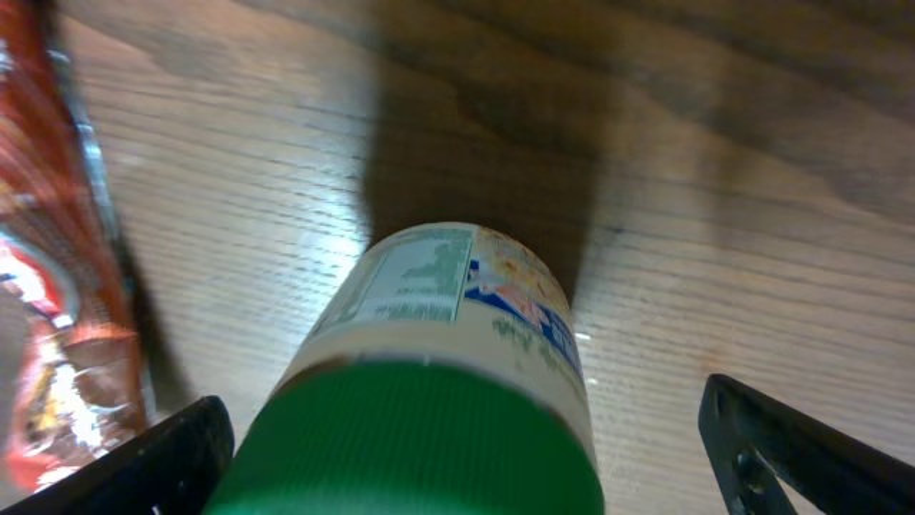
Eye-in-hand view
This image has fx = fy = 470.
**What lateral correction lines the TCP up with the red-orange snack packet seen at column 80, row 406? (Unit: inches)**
Maybe 4.6in left.

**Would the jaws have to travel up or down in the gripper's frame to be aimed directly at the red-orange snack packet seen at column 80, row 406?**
Go down.

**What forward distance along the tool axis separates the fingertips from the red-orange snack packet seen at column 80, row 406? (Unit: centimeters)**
Roughly 3.8cm ahead of the tips.

